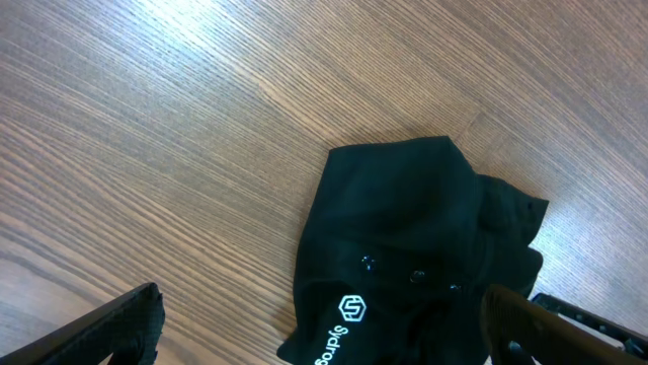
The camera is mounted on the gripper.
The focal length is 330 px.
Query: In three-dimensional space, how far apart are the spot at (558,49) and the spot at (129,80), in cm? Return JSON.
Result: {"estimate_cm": 34.8}
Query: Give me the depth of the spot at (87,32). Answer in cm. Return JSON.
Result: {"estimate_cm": 23.5}
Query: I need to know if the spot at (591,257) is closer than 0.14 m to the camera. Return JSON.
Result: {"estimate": false}
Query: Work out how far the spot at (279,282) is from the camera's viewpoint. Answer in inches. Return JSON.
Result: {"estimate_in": 12.0}
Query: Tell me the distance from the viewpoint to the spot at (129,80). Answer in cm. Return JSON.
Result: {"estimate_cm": 24.6}
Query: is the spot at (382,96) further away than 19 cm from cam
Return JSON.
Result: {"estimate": true}
